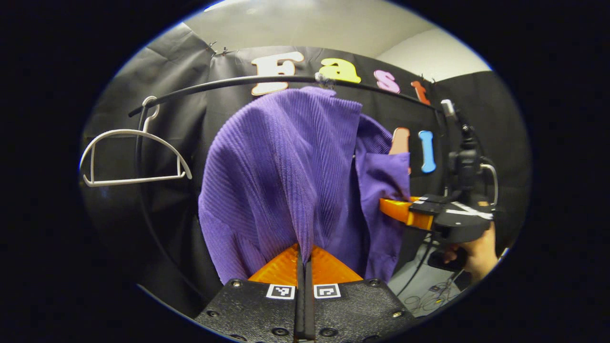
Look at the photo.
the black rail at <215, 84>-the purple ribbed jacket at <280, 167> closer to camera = purple ribbed jacket
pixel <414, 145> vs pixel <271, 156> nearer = pixel <271, 156>
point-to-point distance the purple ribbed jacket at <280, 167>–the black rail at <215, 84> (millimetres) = 224
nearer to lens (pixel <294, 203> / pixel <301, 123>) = pixel <294, 203>
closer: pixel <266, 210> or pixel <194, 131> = pixel <266, 210>
